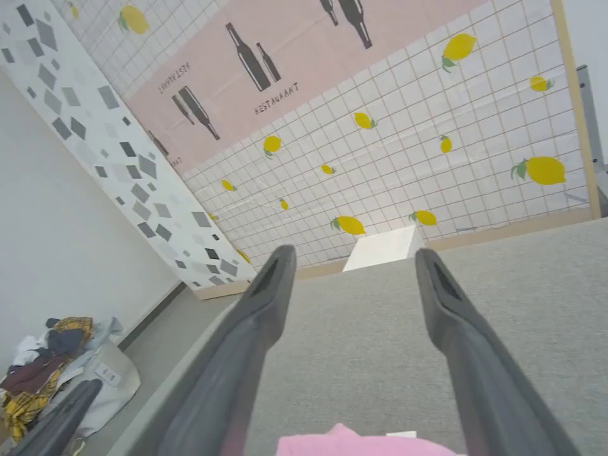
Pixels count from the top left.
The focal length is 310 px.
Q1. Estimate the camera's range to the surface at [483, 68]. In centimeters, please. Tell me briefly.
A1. Relative to the camera, the surface at [483, 68] sits at a depth of 65.1 centimeters.

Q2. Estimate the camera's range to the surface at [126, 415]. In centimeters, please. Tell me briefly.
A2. Relative to the camera, the surface at [126, 415] sits at a depth of 132.3 centimeters.

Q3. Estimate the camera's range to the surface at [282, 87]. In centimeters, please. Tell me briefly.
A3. Relative to the camera, the surface at [282, 87] sits at a depth of 89.5 centimeters.

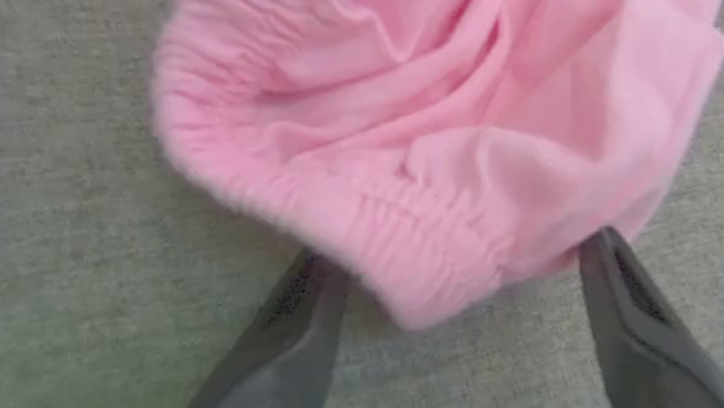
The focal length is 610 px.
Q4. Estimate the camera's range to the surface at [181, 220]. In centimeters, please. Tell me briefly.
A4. Relative to the camera, the surface at [181, 220] sits at a depth of 10.3 centimeters.

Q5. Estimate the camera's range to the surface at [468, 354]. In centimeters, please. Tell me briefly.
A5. Relative to the camera, the surface at [468, 354] sits at a depth of 10.9 centimeters.

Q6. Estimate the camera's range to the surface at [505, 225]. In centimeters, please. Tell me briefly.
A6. Relative to the camera, the surface at [505, 225] sits at a depth of 9.2 centimeters.

